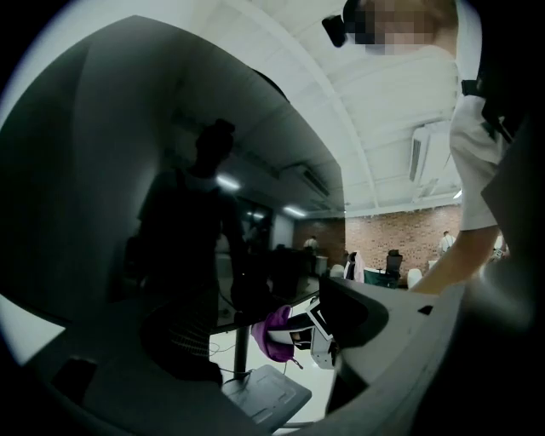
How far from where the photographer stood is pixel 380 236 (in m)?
3.811

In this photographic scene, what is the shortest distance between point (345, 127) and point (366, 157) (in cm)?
94.1

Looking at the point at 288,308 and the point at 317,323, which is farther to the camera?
the point at 288,308

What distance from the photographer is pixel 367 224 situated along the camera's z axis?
416.5 cm

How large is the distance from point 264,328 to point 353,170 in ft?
10.670

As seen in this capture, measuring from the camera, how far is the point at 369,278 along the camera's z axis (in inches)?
136.49

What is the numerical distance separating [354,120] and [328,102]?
52.5cm

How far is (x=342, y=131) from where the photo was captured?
1.680 m

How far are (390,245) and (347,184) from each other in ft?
9.362

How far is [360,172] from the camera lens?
2547 millimetres

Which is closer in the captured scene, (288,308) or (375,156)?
(288,308)

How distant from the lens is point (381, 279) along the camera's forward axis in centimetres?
309.7

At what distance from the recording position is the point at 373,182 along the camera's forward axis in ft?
9.199

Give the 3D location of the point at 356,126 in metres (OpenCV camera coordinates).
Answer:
(1.303, -1.418, 1.538)

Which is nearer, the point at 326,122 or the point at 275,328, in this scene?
the point at 275,328

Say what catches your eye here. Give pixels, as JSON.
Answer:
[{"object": "cloth", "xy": [263, 338]}]

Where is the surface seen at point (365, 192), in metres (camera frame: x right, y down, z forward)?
(2.840, -0.761, 3.381)

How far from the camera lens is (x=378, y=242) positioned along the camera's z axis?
3.825 meters
